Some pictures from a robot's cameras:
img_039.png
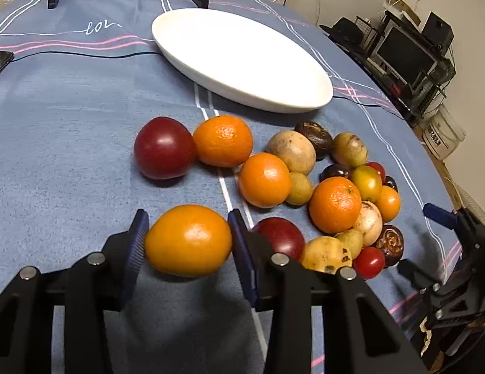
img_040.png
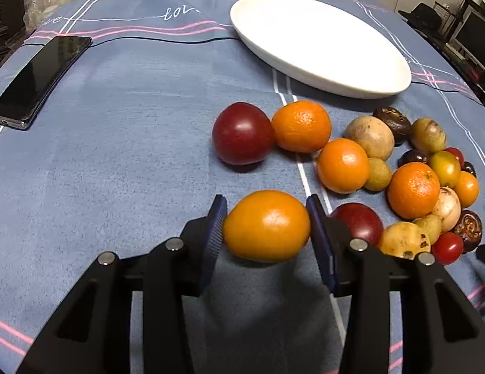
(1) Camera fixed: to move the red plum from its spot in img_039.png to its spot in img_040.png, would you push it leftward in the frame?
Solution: No.
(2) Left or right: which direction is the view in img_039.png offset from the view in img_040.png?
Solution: Right.
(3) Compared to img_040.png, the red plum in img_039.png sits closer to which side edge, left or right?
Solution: Left.
